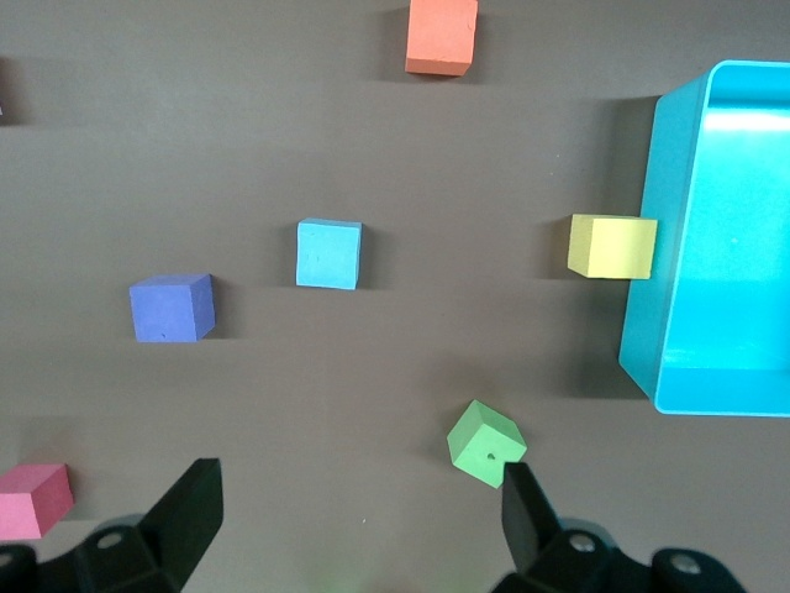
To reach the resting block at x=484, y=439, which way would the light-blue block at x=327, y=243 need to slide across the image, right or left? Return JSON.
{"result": "right"}

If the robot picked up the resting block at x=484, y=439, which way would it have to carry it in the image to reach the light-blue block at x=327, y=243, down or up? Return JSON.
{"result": "up"}

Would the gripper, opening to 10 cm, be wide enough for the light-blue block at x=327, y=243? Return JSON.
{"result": true}

